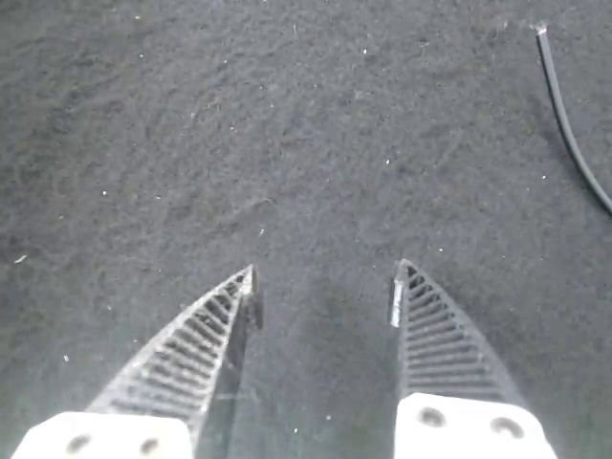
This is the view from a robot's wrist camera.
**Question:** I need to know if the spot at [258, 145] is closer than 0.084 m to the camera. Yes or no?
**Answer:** no

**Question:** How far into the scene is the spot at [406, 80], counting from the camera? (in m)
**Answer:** 0.168 m

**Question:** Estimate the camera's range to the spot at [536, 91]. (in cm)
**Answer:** 16.8 cm

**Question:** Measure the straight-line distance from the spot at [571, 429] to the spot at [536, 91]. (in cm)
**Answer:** 12.2 cm

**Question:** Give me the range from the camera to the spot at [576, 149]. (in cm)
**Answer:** 16.0 cm

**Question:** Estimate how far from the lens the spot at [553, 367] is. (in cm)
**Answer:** 14.6 cm

